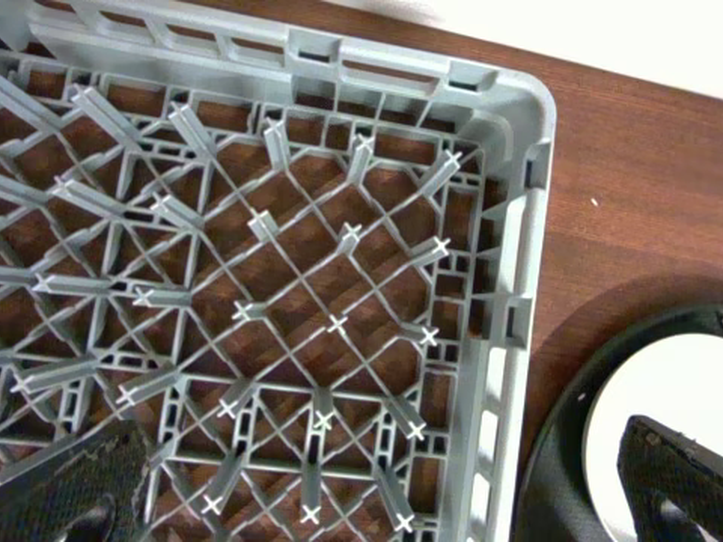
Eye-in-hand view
Question: How far is the fingertip position from the pale plate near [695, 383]? [inches]
Answer: 15.5 inches

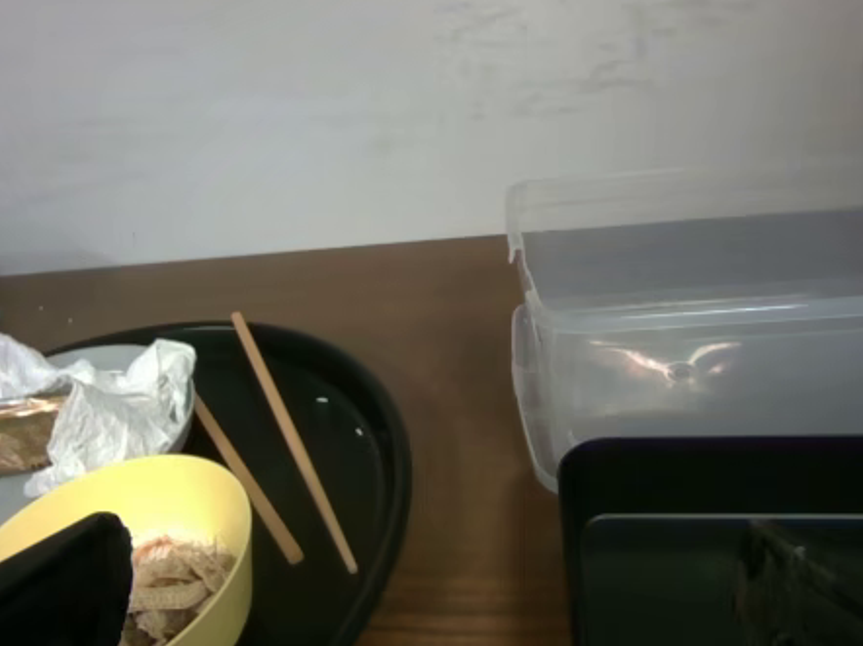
Question: How far is the fingertip position from the bowl near [174, 494]? [inches]
Answer: 9.6 inches

